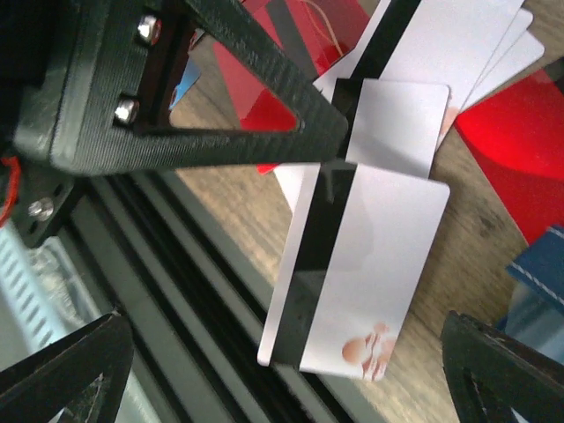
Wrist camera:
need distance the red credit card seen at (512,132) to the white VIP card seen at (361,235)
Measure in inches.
2.8 in
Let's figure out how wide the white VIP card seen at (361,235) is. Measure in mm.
54 mm
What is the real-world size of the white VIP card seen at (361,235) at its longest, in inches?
3.4 in
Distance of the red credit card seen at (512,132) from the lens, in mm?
131 mm
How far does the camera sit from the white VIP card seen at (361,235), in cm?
12.9 cm
